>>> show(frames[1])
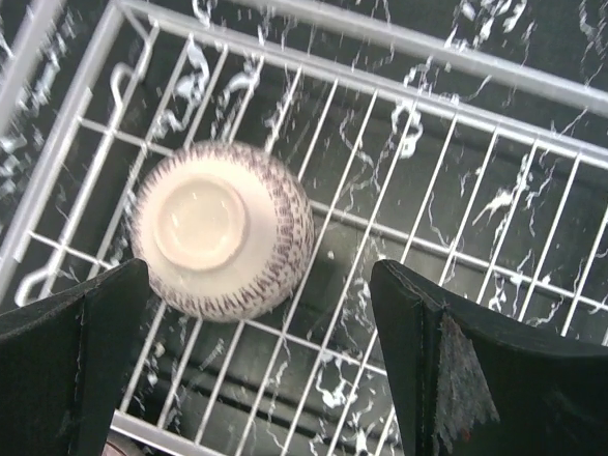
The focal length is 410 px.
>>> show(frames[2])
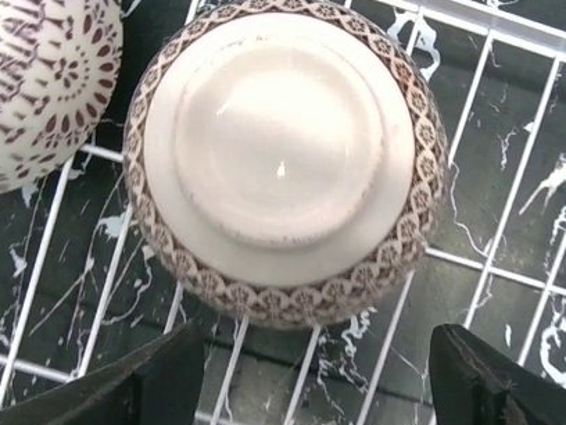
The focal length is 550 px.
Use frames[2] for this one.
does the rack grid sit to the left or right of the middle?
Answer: right
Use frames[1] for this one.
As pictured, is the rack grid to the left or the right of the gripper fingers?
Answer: left
